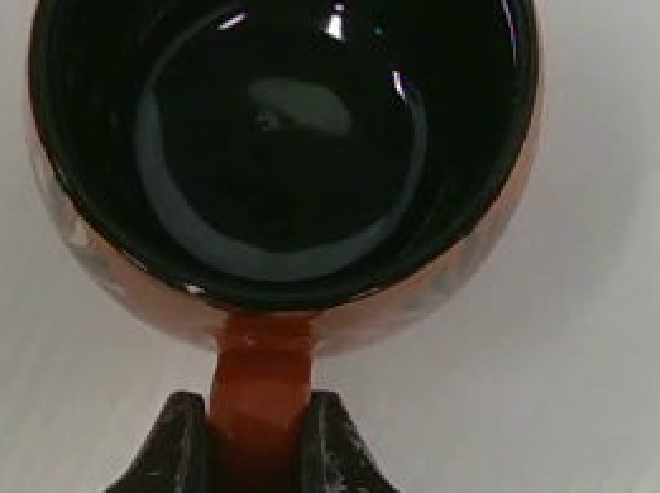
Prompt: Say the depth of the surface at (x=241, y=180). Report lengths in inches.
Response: 6.7

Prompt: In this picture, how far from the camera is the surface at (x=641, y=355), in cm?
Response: 19.2

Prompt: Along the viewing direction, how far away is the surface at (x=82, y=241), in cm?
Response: 13.8

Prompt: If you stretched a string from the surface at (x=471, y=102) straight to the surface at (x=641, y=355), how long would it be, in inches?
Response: 2.6

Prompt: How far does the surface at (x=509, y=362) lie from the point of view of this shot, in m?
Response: 0.192

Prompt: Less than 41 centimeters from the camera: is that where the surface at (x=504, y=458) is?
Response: Yes

